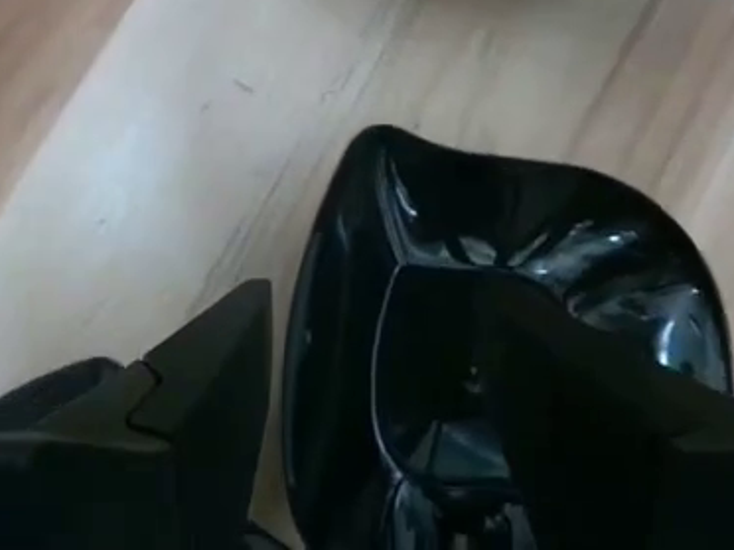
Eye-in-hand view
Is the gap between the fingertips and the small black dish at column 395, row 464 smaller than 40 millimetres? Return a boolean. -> True
